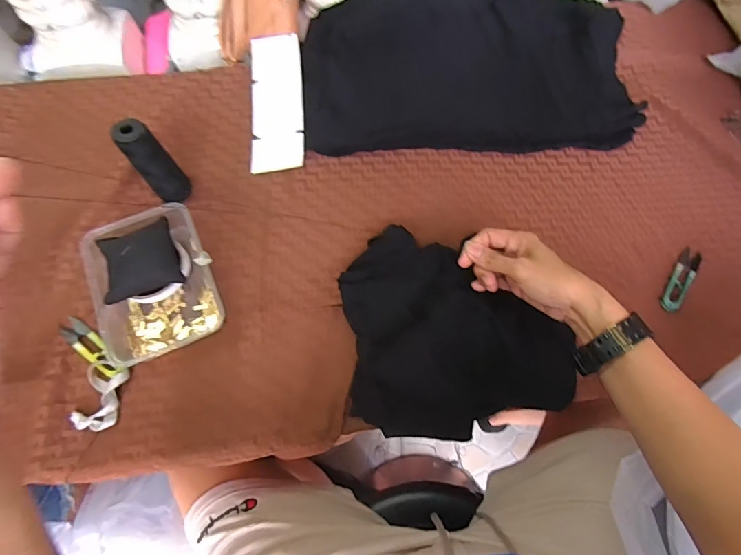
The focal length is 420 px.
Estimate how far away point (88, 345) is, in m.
0.453
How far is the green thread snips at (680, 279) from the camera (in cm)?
52.6
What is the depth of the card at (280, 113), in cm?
60.2
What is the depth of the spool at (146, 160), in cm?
49.3
